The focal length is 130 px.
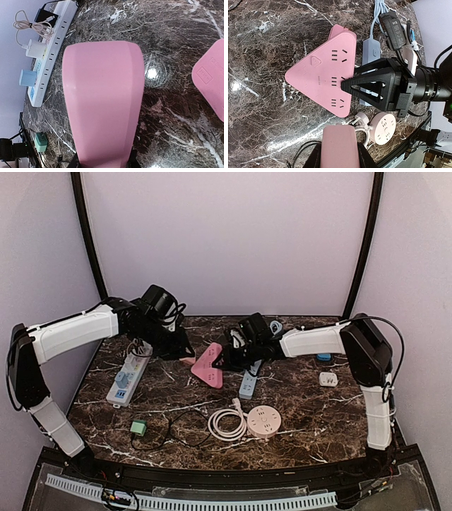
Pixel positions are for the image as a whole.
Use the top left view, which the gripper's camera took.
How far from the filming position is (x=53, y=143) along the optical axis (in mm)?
288

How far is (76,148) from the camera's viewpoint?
6.4 cm

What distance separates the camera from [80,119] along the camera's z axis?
5.4 cm

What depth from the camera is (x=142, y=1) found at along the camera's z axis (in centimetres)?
16.6

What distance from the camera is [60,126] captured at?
0.886ft

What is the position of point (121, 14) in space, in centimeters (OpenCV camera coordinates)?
(1.6, -10.7, 18.9)

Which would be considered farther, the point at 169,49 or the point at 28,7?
the point at 28,7

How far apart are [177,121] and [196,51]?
0.247 feet

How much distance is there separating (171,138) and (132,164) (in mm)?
74

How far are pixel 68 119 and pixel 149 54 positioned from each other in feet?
0.641

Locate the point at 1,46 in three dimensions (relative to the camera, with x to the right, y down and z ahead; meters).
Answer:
(-0.436, -0.154, 0.395)

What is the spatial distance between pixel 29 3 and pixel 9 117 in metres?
0.543

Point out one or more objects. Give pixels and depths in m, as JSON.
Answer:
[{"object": "strip", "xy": [102, 106], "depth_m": 0.051}]

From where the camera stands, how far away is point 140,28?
0.166m

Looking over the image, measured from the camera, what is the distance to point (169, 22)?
5.50 inches

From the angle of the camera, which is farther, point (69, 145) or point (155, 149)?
point (69, 145)

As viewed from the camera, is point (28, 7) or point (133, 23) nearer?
point (133, 23)

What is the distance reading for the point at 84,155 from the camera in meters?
0.065
